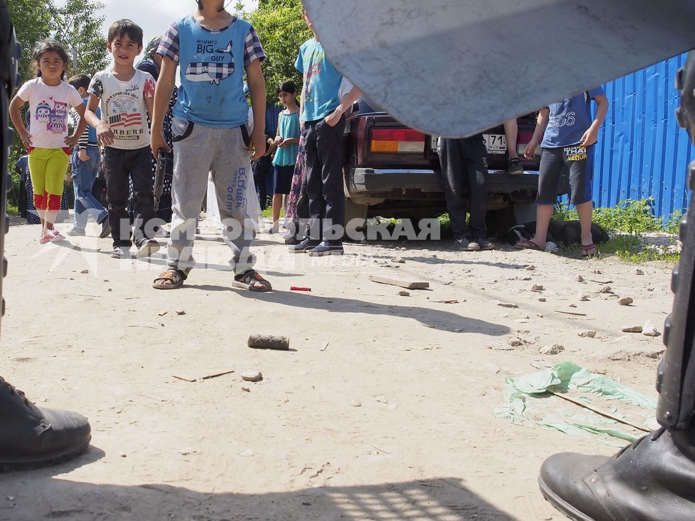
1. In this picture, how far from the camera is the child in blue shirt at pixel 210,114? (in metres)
About 3.42 metres.
